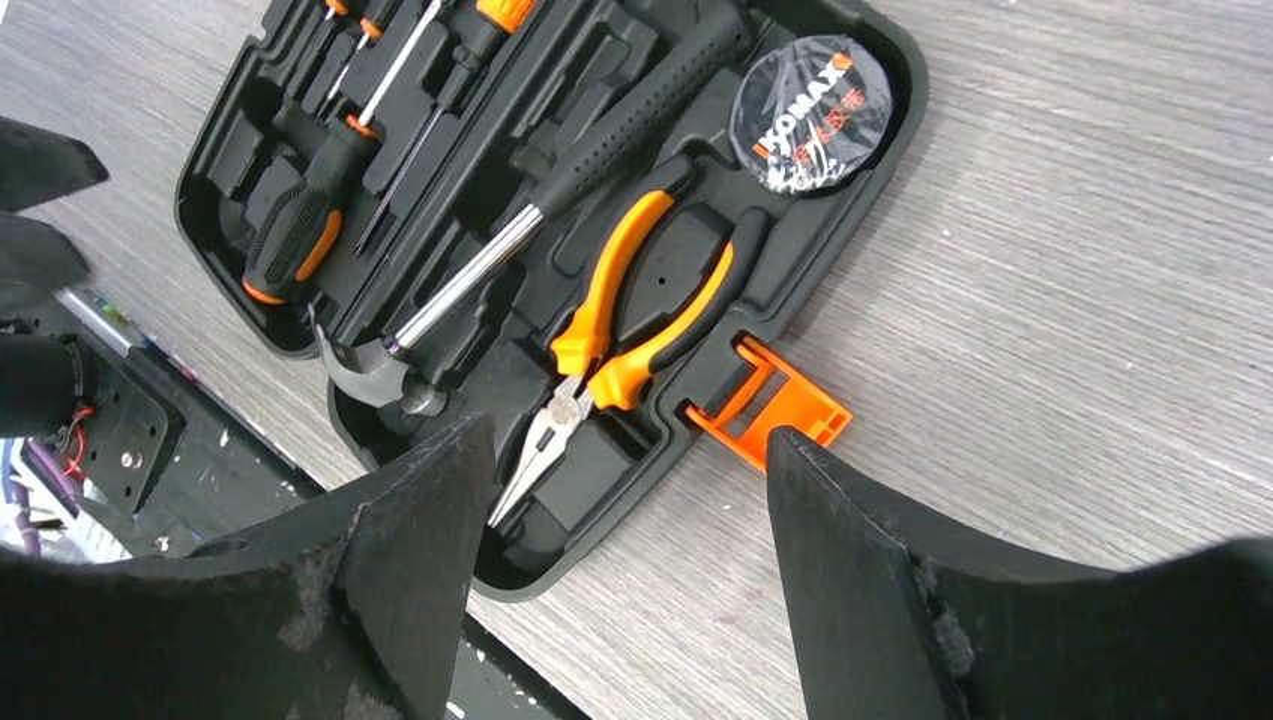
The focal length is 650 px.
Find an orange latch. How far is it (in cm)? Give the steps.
Position in the image: (802, 408)
Edges: (738, 453), (800, 374)
Span in the image = √((800 − 738)² + (453 − 374)²) = 100 px
True span ≈ 3.6 cm
Distance = focal length × true span ÷ span in the image = 650 × 3.6 ÷ 100 = 23.4 cm
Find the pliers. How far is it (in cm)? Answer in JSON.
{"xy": [602, 383], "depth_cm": 24.4}
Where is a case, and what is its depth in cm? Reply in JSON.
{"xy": [590, 44], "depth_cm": 26.3}
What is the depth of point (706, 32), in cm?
24.1
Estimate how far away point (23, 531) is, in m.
0.415
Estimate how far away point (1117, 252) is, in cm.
20.7
